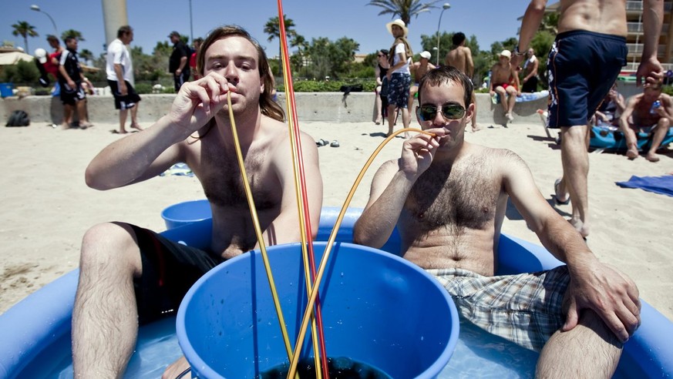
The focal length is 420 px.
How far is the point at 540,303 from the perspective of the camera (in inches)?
63.4

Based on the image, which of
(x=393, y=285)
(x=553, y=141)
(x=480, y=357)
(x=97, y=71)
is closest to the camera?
(x=393, y=285)

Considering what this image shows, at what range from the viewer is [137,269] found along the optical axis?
1.53 m

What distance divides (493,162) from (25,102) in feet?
30.9

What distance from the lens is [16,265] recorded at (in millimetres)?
2596

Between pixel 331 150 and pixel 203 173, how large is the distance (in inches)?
157

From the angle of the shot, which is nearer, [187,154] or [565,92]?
[187,154]

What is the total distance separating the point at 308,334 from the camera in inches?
59.9

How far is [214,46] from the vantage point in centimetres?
185

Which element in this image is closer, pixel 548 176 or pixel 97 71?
pixel 548 176

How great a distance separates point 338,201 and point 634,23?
44.2 m

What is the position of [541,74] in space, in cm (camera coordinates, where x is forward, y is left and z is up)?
(3195, -1567, 881)

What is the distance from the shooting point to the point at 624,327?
129 cm

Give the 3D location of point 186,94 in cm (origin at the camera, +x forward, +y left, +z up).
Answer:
(147, 53, 34)

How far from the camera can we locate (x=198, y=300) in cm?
118

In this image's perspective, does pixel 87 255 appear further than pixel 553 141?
No

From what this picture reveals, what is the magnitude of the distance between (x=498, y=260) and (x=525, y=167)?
1.79 ft

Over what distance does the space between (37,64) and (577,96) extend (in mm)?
10188

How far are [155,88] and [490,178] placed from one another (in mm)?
19614

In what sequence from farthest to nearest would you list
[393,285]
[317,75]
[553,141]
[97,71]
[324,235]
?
[317,75]
[97,71]
[553,141]
[324,235]
[393,285]

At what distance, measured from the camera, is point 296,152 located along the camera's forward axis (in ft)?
5.62

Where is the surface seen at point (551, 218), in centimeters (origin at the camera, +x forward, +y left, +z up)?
(167, -86, -12)

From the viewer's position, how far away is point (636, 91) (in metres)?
15.1
